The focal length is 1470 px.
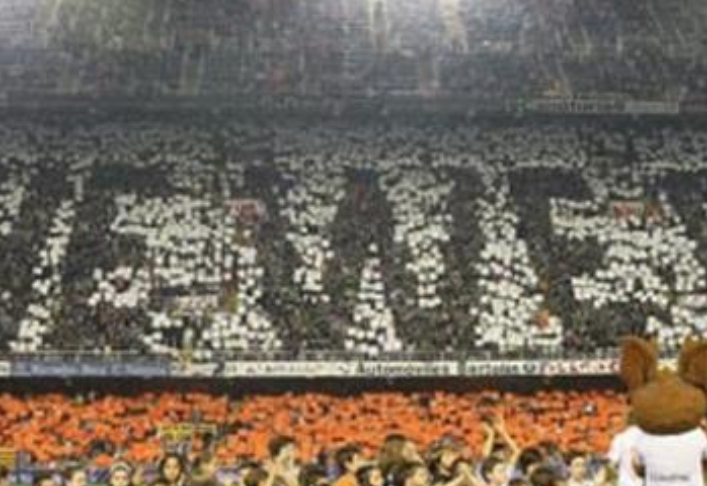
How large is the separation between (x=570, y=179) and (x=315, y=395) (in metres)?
13.7

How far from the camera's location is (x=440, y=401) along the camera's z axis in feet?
140

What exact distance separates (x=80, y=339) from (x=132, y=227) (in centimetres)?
608

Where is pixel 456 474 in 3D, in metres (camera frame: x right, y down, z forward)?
(0.99, 2.23, 14.06)

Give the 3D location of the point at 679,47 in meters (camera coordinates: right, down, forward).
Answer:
(12.12, -7.27, 53.92)

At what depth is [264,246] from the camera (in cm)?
4735

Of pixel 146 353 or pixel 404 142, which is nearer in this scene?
pixel 146 353

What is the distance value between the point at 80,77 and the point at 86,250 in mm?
7869

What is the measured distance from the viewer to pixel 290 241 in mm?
47514

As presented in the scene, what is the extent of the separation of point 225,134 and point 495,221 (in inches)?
425

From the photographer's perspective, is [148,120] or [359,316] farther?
[148,120]

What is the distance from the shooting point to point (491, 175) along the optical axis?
169 feet

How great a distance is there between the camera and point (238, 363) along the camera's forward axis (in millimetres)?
41604

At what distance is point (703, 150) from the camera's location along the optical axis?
52.7 m

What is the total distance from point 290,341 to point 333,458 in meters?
23.0

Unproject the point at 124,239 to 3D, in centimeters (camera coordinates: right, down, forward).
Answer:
(-731, -10, 4748)

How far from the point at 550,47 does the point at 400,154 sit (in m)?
7.11

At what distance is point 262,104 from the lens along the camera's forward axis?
51.1 meters

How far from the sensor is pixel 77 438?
40048 millimetres

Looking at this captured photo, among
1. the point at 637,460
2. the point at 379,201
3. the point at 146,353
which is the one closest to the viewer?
the point at 637,460

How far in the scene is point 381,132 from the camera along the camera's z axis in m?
53.4

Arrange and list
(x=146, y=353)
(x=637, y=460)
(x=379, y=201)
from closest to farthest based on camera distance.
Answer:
1. (x=637, y=460)
2. (x=146, y=353)
3. (x=379, y=201)
